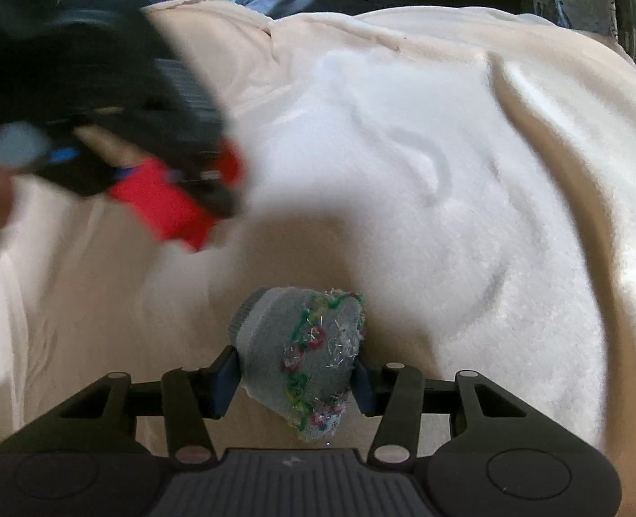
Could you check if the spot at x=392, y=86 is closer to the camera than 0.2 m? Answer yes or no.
No.
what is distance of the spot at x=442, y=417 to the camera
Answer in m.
It's 0.122 m away.
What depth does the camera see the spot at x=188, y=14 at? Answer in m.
0.318 m.
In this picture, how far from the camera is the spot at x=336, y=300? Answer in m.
Its depth is about 0.125 m.
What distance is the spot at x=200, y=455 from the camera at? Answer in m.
It's about 0.052 m away.
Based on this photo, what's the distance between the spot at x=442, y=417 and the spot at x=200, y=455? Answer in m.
They're about 0.107 m apart.
